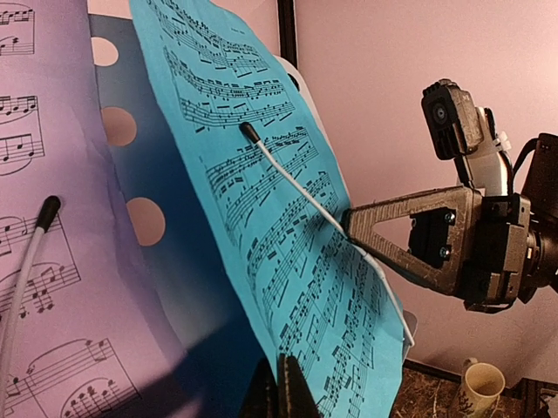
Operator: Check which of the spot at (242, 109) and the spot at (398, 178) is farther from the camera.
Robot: The spot at (398, 178)
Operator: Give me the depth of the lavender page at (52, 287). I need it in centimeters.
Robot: 7.5 centimetres
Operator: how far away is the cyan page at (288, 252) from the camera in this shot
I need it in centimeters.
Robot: 14.0 centimetres
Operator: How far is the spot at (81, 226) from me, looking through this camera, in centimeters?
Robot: 8.8 centimetres
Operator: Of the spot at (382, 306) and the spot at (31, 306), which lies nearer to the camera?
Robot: The spot at (31, 306)
